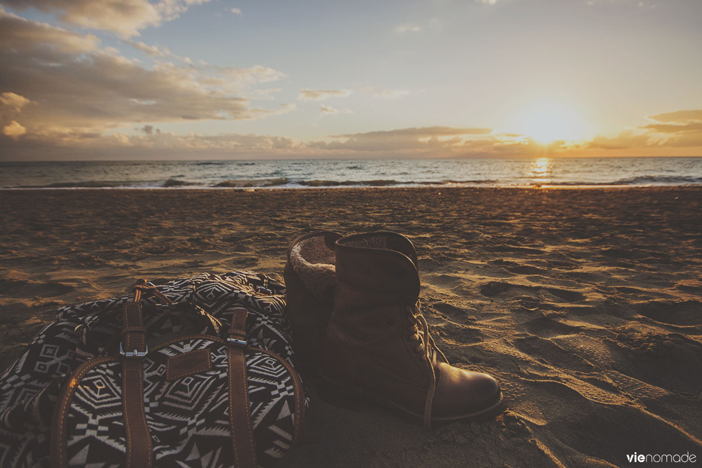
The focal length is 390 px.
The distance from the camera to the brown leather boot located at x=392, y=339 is 52.1 centimetres.
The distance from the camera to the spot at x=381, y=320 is 52.0 centimetres.
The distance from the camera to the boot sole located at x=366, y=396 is 54.9 centimetres.
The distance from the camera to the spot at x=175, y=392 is 45.3 centimetres.
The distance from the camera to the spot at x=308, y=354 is 60.6 centimetres.
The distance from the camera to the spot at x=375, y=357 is 52.8 centimetres.
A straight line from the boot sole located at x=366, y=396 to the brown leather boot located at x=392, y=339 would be 9.9 centimetres long.
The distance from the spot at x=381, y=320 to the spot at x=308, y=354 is 15.4 centimetres.
